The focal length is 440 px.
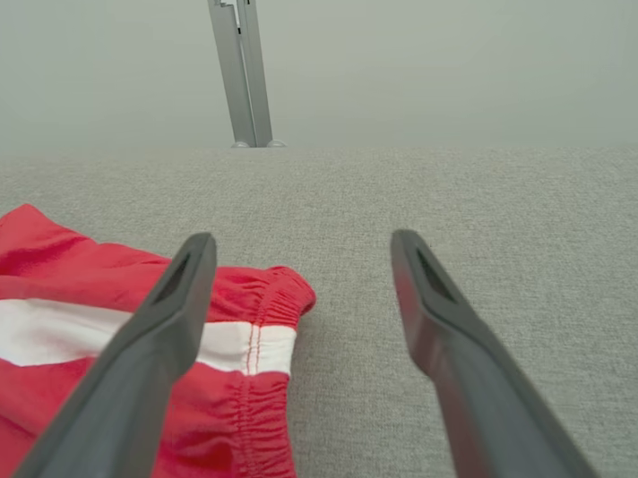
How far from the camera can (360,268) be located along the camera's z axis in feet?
0.923

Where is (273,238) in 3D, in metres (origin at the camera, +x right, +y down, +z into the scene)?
(-0.032, 0.000, 0.311)

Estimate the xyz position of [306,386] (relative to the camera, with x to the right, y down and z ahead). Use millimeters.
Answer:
(-7, 72, 220)

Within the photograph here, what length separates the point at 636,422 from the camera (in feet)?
0.657

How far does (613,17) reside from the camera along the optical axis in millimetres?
599

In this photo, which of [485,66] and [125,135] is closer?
[485,66]

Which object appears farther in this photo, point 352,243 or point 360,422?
point 352,243

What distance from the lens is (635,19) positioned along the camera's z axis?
1.960ft

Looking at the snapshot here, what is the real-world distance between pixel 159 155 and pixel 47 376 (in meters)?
0.320

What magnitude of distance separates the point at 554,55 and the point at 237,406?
0.688 metres

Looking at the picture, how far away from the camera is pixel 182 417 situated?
0.513 ft

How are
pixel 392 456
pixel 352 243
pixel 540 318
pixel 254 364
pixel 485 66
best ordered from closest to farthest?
pixel 254 364
pixel 392 456
pixel 540 318
pixel 352 243
pixel 485 66

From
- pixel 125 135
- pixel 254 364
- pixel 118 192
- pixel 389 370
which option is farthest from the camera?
pixel 125 135

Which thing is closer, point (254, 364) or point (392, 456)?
point (254, 364)

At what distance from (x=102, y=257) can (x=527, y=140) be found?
668 millimetres

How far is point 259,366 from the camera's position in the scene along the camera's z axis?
0.160m

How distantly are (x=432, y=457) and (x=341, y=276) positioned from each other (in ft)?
0.369

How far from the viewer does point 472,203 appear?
0.337 metres

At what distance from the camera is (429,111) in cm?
71.2

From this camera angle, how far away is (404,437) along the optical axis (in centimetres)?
20.0

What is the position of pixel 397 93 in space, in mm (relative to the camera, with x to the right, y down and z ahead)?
(124, -232, 702)

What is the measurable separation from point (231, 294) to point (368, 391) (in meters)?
0.083

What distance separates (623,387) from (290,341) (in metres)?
0.158
